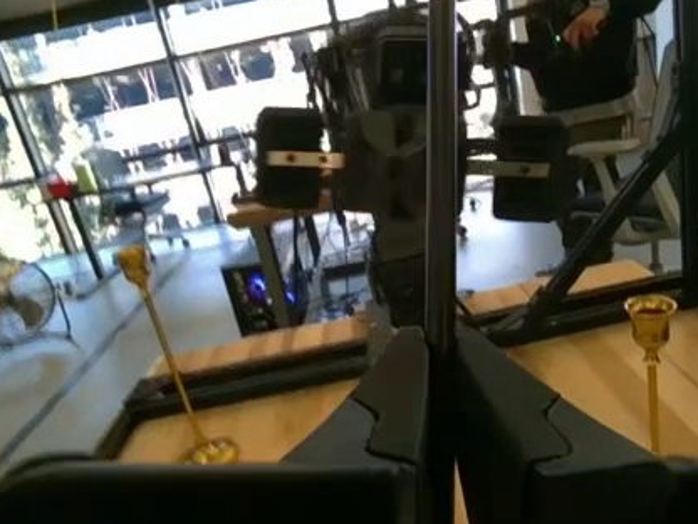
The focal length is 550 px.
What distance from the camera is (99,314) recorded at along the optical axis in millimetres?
3875

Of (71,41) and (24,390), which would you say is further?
(71,41)

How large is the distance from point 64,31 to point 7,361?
7.965ft

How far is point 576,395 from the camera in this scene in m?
0.57

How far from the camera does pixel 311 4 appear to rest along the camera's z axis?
4.12m

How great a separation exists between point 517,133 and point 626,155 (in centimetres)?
203.1

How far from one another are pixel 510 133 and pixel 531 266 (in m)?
2.83

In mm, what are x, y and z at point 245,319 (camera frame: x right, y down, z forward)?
(-485, 275, 2633)

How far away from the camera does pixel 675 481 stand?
0.03m

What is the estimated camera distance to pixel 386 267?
638 mm

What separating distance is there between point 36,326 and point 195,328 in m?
1.21

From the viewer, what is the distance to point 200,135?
170.47 inches

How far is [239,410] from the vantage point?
70.4 cm

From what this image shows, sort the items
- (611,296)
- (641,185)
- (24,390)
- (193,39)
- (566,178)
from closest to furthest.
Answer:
(566,178) < (641,185) < (611,296) < (24,390) < (193,39)

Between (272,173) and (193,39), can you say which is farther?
(193,39)

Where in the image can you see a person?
(588, 22)

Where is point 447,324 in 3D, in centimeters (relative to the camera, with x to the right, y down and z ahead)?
(1.8, 1.2, 9.9)

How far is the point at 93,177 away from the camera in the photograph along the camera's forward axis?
4.34 meters
